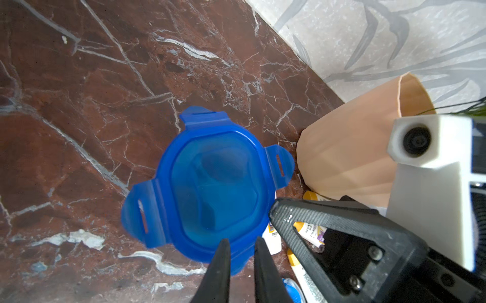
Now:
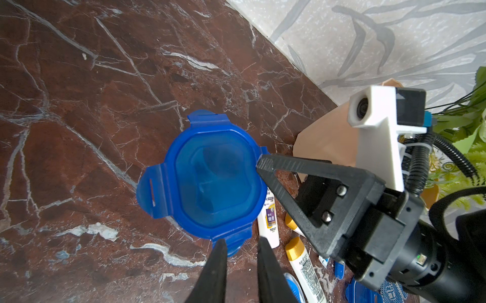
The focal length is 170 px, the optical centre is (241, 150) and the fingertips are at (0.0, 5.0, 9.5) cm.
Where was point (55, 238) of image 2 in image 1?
[30, 248]
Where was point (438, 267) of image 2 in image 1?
out of view
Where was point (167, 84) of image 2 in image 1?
[161, 74]
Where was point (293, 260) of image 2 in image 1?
[295, 265]
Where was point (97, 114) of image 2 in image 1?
[80, 106]
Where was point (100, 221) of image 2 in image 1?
[84, 228]
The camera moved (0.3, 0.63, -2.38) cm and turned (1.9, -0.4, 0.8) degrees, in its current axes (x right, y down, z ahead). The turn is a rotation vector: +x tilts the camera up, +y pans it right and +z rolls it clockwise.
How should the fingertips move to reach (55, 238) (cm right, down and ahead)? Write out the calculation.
Match in image 1: (30, 248)
Lens distortion: small
Corrected for the turn = (30, 248) rotated by (-1.9, 0.4, -0.8) degrees = (30, 258)
Parallax in x = 30 − 55 = -25 px
Pixels from centre = 30 − 241 = -211 px
Depth = (focal length × move right − pixels from centre × move ahead) / parallax = (170 × 0.3 − (-211) × (-2.38)) / (-25) = (51 − 502.18) / (-25) = -451.18 / (-25) = 18.0 cm
Right of the camera ≈ -19.8 cm
Down from the camera ≈ 8.7 cm
Offset = (right, down, depth) − fingertips = (-19.8, 8.7, 18.0) − (0.0, 5.0, 9.5) = (-19.8, 3.7, 8.5) cm
Would closing now pinch that exact spot? no
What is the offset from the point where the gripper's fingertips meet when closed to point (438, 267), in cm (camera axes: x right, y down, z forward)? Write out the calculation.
Match in image 1: out of view, so can't triangulate
Estimated depth ≈ 13.0 cm
Right of the camera ≈ 15.1 cm
Down from the camera ≈ 8.4 cm
Offset = (right, down, depth) − fingertips = (15.1, 8.4, 13.0) − (0.0, 5.0, 9.5) = (15.1, 3.4, 3.5) cm
Would closing now pinch that exact spot? no
